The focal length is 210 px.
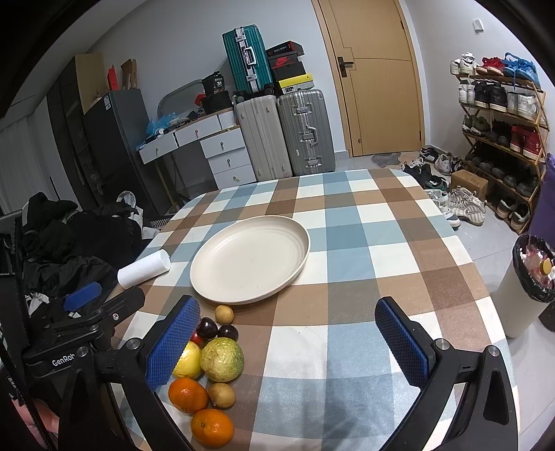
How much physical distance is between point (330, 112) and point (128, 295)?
2.137 m

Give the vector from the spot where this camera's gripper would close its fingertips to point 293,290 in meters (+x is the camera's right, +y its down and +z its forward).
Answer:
(0.008, 0.031, 0.152)

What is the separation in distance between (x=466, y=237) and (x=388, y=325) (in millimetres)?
1142

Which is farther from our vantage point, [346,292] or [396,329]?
[346,292]

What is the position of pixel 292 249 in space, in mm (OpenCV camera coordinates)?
(9, 15, 341)

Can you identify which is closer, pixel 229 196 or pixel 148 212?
pixel 229 196

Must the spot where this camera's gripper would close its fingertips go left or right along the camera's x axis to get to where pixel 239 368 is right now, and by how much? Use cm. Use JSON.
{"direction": "left", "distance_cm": 5.0}

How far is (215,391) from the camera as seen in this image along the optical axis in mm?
161

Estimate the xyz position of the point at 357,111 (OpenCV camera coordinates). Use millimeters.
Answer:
(686, -1266, 1730)

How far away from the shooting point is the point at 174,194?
6.613ft

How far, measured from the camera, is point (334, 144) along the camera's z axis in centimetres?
196.3

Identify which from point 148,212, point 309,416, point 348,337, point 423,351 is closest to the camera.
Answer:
point 423,351

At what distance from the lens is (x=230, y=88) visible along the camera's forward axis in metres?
1.372

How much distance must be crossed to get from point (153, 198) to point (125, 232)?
1362mm

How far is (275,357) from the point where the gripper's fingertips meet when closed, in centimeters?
12.2

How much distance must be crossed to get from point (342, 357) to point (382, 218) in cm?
26.3

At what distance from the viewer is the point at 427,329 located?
0.184m

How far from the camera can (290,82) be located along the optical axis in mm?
1302

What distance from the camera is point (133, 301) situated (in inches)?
5.35

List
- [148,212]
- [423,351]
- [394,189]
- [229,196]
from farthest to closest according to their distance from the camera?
[148,212]
[229,196]
[394,189]
[423,351]

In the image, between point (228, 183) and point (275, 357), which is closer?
point (275, 357)

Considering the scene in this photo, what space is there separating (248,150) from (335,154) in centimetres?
94.5

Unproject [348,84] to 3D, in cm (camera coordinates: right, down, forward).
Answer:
(57.8, -148.2, 156.1)

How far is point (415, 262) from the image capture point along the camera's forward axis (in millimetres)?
264

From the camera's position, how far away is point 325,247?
336mm

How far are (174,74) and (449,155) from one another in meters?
2.721

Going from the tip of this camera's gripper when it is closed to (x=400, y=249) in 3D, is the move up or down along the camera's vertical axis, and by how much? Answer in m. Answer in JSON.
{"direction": "up", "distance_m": 0.023}
